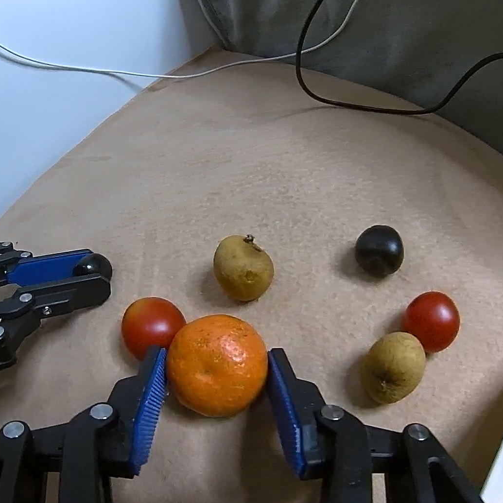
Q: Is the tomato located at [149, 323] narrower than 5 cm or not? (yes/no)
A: Yes
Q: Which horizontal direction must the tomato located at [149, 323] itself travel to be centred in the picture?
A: Right
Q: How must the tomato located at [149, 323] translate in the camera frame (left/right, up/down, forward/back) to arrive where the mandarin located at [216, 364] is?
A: Right by 2.8 cm, down by 1.0 cm and back by 2.4 cm
